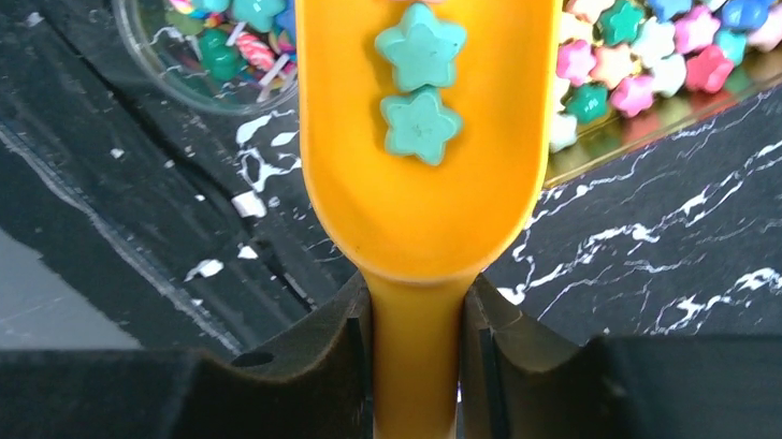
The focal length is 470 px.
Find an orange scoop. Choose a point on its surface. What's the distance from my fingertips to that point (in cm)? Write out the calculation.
Where the fingertips would meet: at (419, 271), depth ≈ 14.9 cm
Orange scoop: at (424, 213), depth ≈ 11.7 cm
Forward = object depth - fingertip depth = 11.7 - 14.9 = -3.2 cm
Right of the fingertips ≈ 0.2 cm
Down from the fingertips ≈ -1.9 cm
Straight-line distance = sqrt(forward^2 + right^2 + down^2) = sqrt((-3.2)^2 + 0.2^2 + (-1.9)^2) = 3.7 cm
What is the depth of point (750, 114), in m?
0.284
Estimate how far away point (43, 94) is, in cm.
26.0
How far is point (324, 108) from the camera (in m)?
0.114
